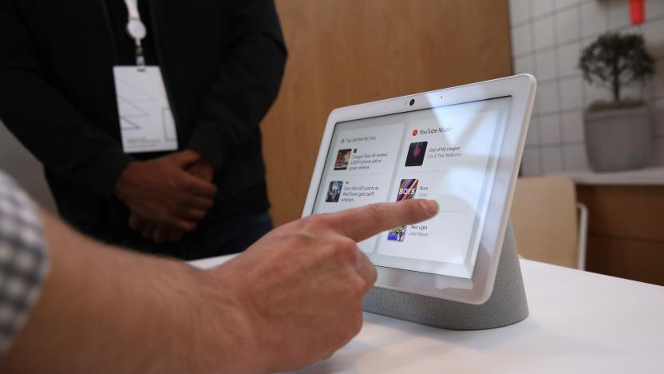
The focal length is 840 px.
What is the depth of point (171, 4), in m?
1.17
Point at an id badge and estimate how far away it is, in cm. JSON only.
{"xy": [144, 110], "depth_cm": 113.7}
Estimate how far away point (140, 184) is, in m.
1.10
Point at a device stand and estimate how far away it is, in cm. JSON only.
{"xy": [456, 311], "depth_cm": 68.3}
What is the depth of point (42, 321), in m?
0.51
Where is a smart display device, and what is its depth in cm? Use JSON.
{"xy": [436, 169], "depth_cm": 69.8}
